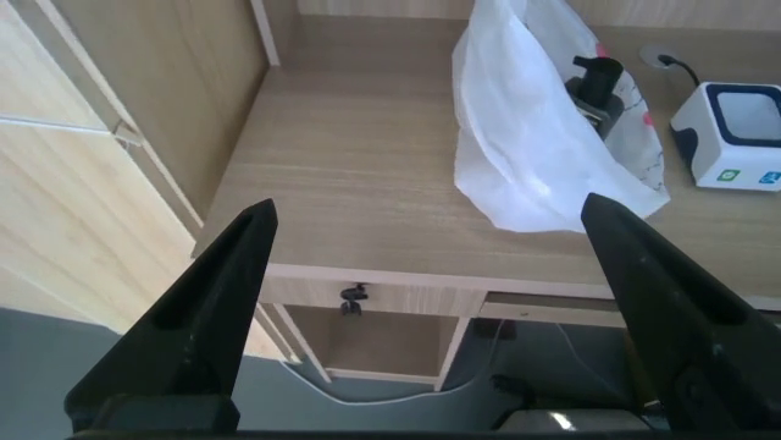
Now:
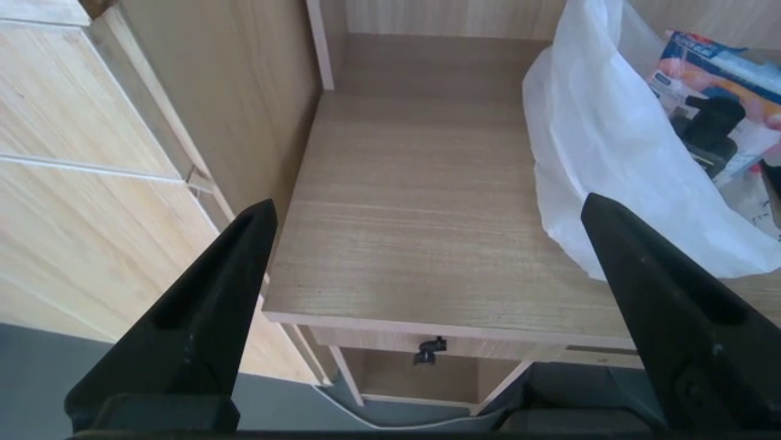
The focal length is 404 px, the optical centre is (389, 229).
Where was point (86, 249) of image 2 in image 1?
[39, 212]
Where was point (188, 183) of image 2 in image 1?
[115, 135]
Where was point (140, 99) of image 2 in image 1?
[57, 49]
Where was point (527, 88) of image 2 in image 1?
[454, 61]
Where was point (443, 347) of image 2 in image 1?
[363, 294]
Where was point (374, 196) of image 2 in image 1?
[306, 158]
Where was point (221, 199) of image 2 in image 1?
[152, 153]
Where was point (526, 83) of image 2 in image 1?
[454, 57]
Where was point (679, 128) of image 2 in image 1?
[572, 88]
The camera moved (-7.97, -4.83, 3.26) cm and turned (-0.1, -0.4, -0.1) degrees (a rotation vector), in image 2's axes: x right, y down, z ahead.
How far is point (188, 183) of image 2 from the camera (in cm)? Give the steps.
Same point in image 1: (115, 135)
Lens distortion: small
Corrected for the turn = (115, 135) rotated by (0.1, 0.4, 0.1) degrees = (119, 134)
Shift in x = 119 − 188 = -69 px
Pixels from centre = 119 − 389 = -270 px
Depth = (focal length × move right − pixels from centre × move ahead) ÷ shift = (404 × (-7.97) − (-270) × 3.26) ÷ (-69) = (-3219.88 − (-880.2)) ÷ (-69) = -2339.68 ÷ (-69) = 33.9 cm
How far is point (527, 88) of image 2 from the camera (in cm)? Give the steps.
Same point in image 1: (454, 61)
Lens distortion: small
Corrected for the turn = (454, 61) rotated by (0.1, 0.4, 0.1) degrees = (457, 60)
Shift in x = 457 − 527 = -70 px
Pixels from centre = 457 − 389 = 68 px
Depth = (focal length × move right − pixels from centre × move ahead) ÷ shift = (404 × (-7.97) − 68 × 3.26) ÷ (-70) = (-3219.88 − 221.68) ÷ (-70) = -3441.56 ÷ (-70) = 49.2 cm
